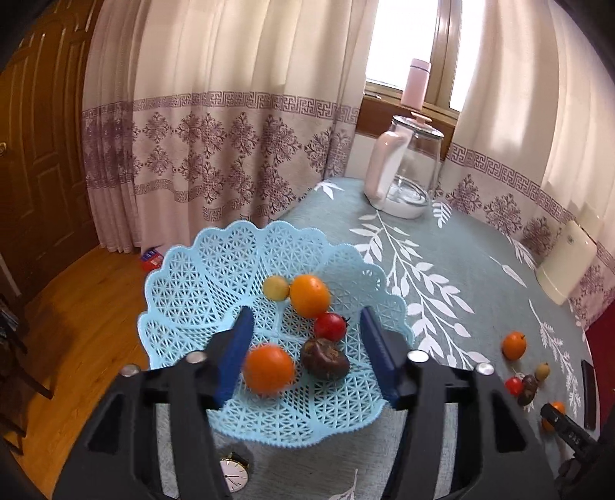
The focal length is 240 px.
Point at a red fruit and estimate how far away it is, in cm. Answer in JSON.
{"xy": [329, 325], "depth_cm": 20.2}
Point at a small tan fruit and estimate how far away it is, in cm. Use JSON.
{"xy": [276, 289], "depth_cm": 23.2}
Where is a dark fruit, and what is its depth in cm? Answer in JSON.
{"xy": [323, 360], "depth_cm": 16.4}
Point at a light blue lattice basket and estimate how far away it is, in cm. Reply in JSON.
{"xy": [197, 294], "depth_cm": 20.2}
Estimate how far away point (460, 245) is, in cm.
40.2
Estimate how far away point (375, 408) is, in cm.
11.8
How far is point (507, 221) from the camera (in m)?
0.514
